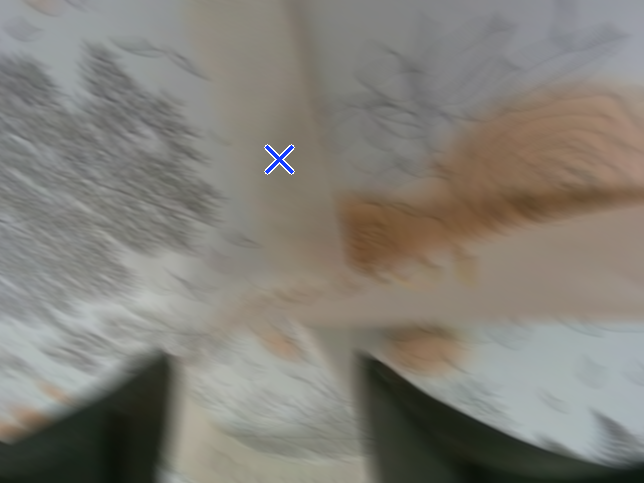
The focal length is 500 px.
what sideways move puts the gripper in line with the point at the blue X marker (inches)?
Right: 0.1 in

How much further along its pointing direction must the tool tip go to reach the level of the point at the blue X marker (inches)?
0.8 in

